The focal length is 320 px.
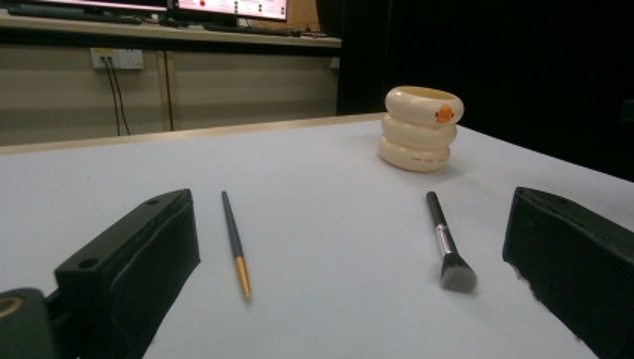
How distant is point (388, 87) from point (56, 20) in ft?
4.374

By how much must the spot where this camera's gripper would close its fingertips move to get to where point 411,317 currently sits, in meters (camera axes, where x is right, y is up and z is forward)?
(0.052, -0.084, 0.099)

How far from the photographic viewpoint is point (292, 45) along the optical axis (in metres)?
1.260

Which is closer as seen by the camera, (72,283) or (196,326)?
(72,283)

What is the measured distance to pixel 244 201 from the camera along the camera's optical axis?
1.054ft

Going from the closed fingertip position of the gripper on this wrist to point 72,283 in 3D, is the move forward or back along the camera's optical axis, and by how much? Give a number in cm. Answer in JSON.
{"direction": "back", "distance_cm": 5.7}

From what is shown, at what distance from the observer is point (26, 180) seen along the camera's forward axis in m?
0.315

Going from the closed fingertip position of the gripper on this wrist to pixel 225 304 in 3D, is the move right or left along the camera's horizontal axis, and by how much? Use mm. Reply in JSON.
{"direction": "left", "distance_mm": 68}

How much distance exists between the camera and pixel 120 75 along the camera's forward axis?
1295mm

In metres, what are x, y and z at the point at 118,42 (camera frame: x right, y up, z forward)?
(-0.585, 0.406, 0.954)

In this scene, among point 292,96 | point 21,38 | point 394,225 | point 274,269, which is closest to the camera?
point 274,269

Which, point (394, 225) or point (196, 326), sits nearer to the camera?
point (196, 326)

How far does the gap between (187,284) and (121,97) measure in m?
1.387

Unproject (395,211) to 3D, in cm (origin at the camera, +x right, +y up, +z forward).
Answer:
(8.2, -3.3, 33.3)

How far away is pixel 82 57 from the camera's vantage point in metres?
1.201

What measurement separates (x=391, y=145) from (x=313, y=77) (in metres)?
1.496

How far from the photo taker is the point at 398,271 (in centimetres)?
25.1

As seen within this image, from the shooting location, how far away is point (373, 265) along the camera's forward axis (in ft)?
0.834

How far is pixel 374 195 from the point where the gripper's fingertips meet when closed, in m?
0.254

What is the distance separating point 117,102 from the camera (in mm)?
1325

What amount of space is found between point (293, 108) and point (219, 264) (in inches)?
65.70

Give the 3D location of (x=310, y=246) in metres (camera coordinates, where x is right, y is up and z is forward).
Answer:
(-0.005, -0.055, 0.268)

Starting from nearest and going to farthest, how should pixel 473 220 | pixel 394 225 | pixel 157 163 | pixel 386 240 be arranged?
pixel 386 240, pixel 394 225, pixel 473 220, pixel 157 163

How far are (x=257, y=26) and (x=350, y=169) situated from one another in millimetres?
1731

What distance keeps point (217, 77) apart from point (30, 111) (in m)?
0.721

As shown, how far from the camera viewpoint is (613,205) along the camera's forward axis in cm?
39.8

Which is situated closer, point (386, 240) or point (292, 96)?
point (386, 240)
